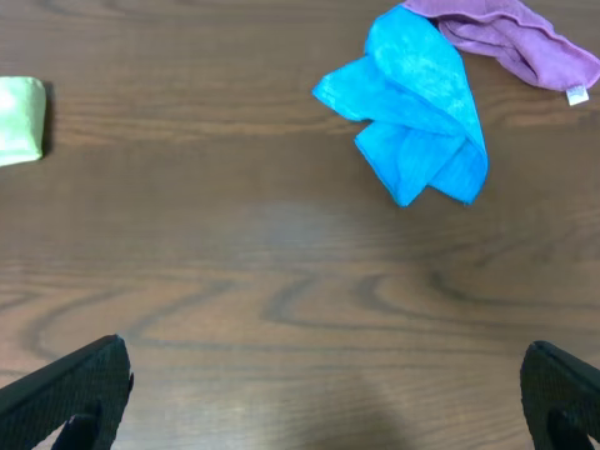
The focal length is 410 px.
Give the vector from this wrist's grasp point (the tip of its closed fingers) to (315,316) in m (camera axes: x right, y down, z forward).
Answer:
(0.011, 0.057, 0.309)

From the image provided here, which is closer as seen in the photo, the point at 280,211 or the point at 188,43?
the point at 280,211

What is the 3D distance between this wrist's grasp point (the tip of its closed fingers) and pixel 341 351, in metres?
0.31

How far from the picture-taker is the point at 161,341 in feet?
1.30

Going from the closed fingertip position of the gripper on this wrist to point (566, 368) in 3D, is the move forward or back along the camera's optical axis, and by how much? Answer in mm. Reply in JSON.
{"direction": "back", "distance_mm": 19}

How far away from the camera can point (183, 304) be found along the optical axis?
41.1 cm

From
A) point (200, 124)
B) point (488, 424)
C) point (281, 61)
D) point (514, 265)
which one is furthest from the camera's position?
point (281, 61)

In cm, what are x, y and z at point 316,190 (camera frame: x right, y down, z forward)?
(2.0, -3.9, 45.8)

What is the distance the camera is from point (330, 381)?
14.95 inches

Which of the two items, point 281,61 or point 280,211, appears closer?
point 280,211

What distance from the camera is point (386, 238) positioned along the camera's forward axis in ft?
1.42

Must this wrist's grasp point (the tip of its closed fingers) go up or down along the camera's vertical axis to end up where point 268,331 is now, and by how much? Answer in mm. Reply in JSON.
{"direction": "down", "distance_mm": 70}

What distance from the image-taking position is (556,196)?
450mm

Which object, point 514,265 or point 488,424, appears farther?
point 514,265

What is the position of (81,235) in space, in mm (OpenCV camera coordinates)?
(-231, 11, 443)

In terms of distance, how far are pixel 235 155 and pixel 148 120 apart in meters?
0.12

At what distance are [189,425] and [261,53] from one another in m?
0.45

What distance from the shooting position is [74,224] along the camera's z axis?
0.45 metres

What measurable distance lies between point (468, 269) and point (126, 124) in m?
0.43

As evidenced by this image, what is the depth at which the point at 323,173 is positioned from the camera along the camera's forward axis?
467 millimetres

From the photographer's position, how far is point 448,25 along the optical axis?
0.52 m

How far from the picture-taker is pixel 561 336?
38.8 cm

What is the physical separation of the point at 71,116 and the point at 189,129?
5.72 inches

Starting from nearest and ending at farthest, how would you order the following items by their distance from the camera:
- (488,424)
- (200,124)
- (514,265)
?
1. (488,424)
2. (514,265)
3. (200,124)

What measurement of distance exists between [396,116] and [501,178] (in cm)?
14.2

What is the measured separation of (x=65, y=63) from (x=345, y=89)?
36.5cm

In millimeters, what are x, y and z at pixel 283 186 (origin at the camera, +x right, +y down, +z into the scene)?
(-18, -43, 461)
